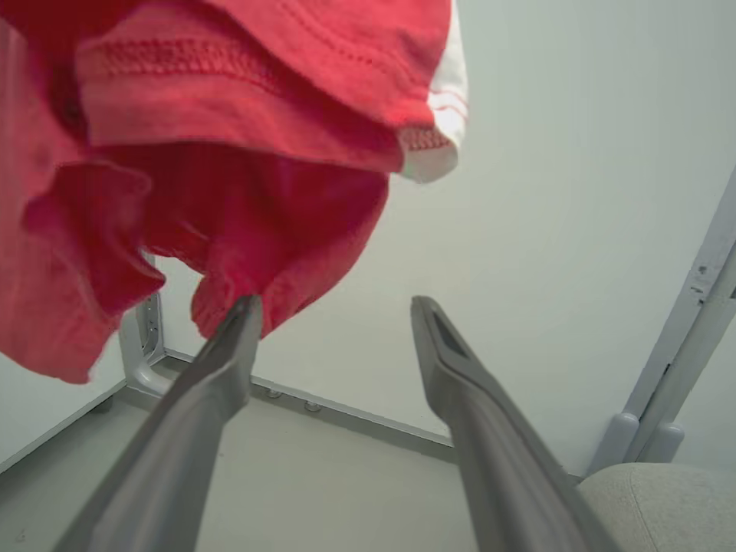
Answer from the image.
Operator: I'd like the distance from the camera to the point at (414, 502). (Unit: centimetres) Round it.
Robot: 69 centimetres
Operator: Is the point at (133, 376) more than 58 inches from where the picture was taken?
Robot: No
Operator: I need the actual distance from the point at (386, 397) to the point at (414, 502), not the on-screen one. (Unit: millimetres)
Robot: 187 millimetres
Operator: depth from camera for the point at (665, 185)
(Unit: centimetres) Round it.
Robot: 55 centimetres
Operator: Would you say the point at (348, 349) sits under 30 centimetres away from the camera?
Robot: No
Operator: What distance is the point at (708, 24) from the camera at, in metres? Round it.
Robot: 0.48 metres
